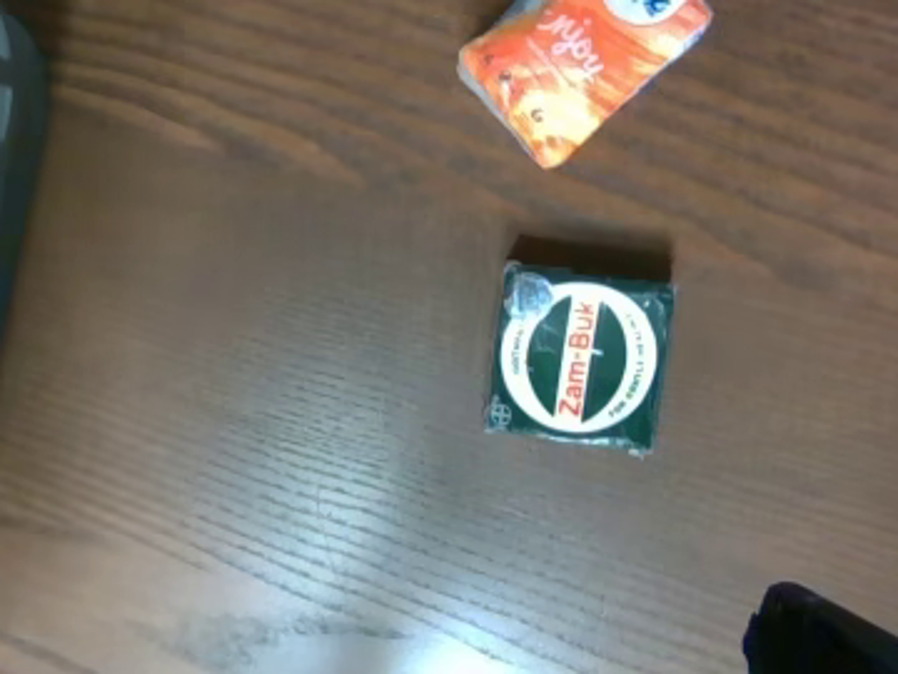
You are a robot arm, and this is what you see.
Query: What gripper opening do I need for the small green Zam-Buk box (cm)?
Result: 6.0
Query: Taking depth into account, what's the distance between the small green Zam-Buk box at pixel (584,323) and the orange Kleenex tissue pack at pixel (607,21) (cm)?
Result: 10.3
